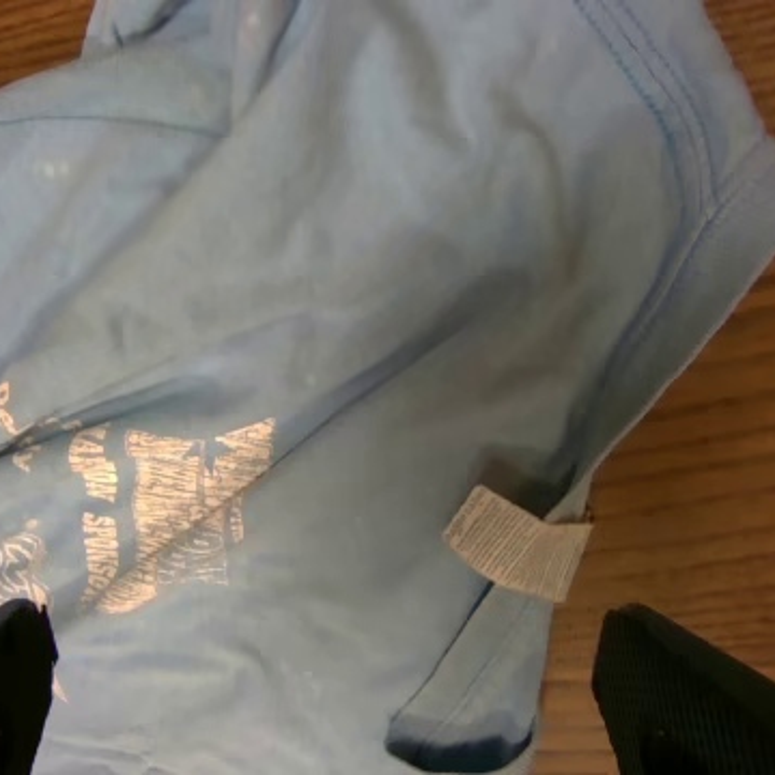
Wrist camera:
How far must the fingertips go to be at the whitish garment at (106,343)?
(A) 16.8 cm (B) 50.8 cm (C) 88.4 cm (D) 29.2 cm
(A)
